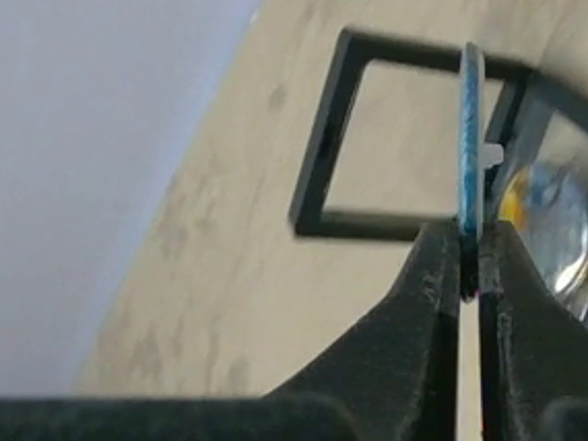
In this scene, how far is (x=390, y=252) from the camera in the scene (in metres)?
0.38

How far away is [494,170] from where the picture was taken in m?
0.30

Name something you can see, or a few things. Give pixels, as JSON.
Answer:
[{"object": "brooch", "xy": [473, 122]}]

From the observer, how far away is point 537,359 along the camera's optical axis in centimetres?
8.5

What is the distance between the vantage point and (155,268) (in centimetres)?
70.1

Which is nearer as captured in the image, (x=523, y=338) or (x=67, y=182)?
(x=523, y=338)

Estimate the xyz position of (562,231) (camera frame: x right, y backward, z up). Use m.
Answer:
(0.079, -0.257, -0.004)

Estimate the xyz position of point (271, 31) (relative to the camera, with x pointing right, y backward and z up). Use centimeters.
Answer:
(-1.2, -51.7, 10.8)

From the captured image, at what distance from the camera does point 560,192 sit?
259 millimetres

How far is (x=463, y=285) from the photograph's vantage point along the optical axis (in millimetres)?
117

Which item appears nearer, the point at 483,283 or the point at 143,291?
the point at 483,283

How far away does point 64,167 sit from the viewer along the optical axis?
70.2cm

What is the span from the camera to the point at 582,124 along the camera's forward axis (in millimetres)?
256

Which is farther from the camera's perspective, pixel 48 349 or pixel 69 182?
pixel 48 349

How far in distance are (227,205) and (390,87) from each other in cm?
20.2

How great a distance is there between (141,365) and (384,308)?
24.95 inches

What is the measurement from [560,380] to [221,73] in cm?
54.3

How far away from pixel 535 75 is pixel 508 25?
36 mm
